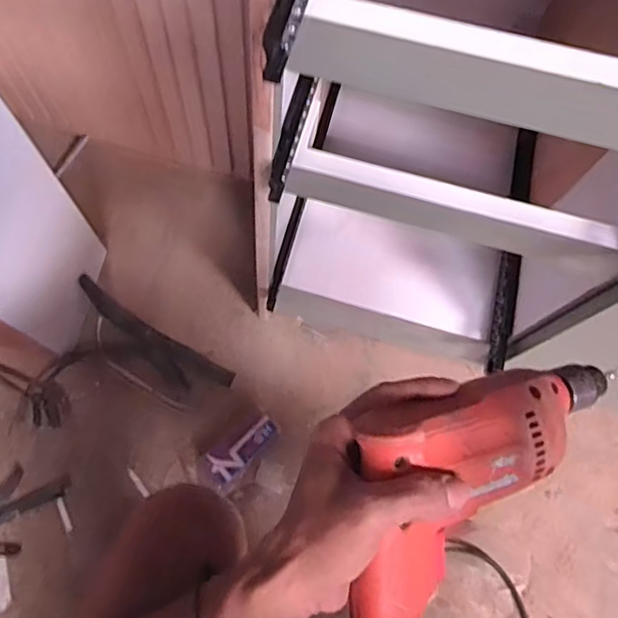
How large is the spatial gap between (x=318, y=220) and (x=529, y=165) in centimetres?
29.4

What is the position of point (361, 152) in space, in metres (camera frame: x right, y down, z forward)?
(0.076, -0.235, 0.819)

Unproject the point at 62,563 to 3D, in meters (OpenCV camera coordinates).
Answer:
(-0.322, 0.323, 0.769)

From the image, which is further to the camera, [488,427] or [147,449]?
[147,449]

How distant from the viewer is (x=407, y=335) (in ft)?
2.747

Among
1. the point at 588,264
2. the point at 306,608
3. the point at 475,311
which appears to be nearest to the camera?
the point at 306,608

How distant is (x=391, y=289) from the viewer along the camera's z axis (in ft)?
2.518

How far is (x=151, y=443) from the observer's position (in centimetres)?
80.8

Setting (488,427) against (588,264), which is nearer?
(488,427)

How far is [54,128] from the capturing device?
0.882 metres

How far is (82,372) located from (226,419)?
0.219 meters

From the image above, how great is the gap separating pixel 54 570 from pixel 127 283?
0.392 m

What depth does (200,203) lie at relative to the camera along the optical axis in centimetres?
86.1

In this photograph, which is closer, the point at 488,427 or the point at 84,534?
the point at 488,427

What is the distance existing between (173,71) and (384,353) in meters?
0.489

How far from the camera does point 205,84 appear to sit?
679 mm

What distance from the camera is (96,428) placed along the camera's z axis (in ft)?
2.640

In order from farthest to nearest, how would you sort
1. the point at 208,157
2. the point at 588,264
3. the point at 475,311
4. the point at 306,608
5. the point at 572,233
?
1. the point at 208,157
2. the point at 475,311
3. the point at 588,264
4. the point at 572,233
5. the point at 306,608

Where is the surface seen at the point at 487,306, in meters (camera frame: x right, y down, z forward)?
(0.223, -0.011, 0.741)

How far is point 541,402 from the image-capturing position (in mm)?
403

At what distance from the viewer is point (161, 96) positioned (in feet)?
2.416

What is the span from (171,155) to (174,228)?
114 millimetres

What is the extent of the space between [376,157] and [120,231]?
0.415 metres
